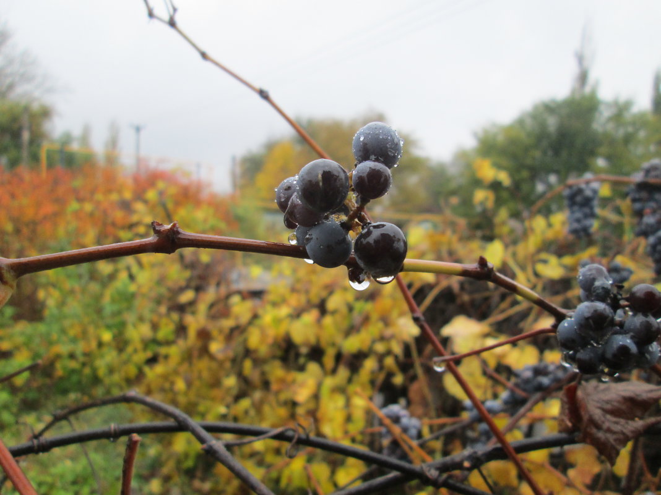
The breadth of the purple grape near (x=380, y=249) is about 0.5 inches.
The width across the grape cluster near (x=341, y=205) works out to 1.3 inches.
Comparing how far the grape cluster near (x=341, y=205) and the brown vine branch near (x=494, y=345) are from the camera, the farther is the brown vine branch.
